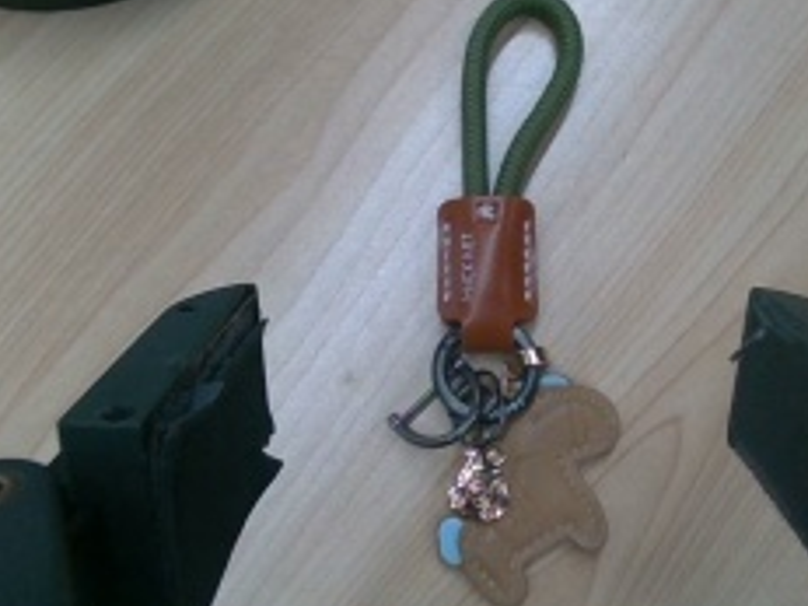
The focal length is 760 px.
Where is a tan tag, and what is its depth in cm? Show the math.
Position in the image: (487, 222)
Endpoints: (487, 197), (487, 352)
Apparent size = 352 − 197 = 155 px
True size ≈ 4.0 cm
Depth = focal length × true size ÷ apparent size = 760 × 4.0 ÷ 155 = 19.6 cm
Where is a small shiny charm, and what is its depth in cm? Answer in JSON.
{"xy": [477, 492], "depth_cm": 19.4}
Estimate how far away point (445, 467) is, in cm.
19.9
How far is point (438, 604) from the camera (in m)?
0.193
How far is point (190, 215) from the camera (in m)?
0.212
